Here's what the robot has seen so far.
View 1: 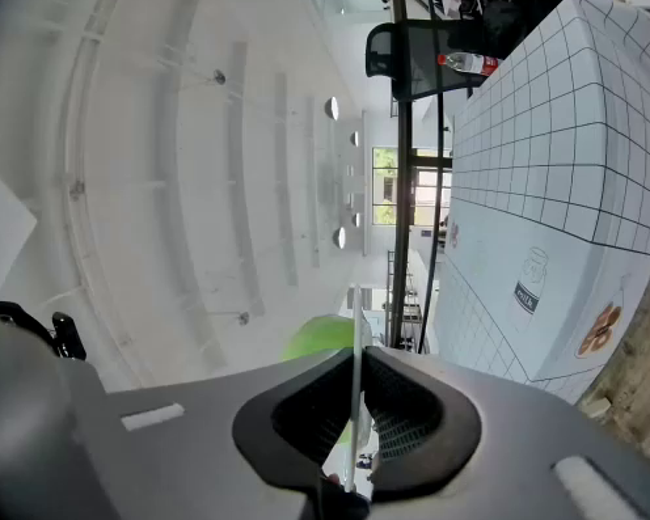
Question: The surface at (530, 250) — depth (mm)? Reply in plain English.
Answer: Estimated at 284 mm.

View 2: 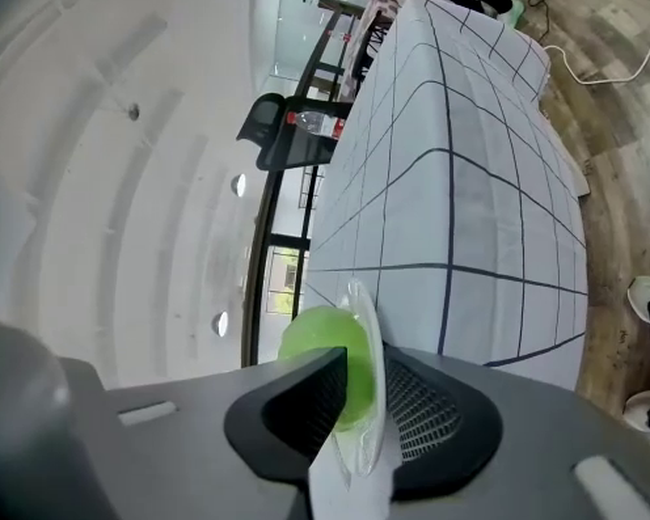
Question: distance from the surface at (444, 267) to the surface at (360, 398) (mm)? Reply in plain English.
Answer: roughly 90 mm

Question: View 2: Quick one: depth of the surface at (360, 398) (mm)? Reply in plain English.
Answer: That's 105 mm.

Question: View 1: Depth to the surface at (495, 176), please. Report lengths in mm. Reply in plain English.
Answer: Approximately 402 mm.

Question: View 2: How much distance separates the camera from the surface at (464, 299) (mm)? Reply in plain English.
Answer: Its depth is about 79 mm.

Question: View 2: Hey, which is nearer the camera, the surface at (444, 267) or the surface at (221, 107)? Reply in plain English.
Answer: Going with the surface at (444, 267).

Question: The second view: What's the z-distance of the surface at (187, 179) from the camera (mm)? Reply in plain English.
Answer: It's roughly 3532 mm from the lens.

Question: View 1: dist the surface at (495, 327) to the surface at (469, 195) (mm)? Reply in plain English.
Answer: It's about 480 mm.

